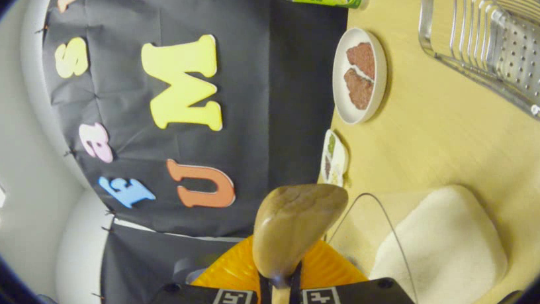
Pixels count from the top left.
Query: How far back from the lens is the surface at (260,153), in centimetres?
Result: The surface at (260,153) sits about 79.1 cm away.
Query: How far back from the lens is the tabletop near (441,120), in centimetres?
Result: The tabletop near (441,120) sits about 17.8 cm away.
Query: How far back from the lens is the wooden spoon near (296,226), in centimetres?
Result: The wooden spoon near (296,226) sits about 7.9 cm away.
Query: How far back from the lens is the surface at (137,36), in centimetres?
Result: The surface at (137,36) sits about 51.8 cm away.
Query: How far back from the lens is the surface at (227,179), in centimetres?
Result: The surface at (227,179) sits about 88.9 cm away.
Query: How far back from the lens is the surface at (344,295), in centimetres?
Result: The surface at (344,295) sits about 6.1 cm away.
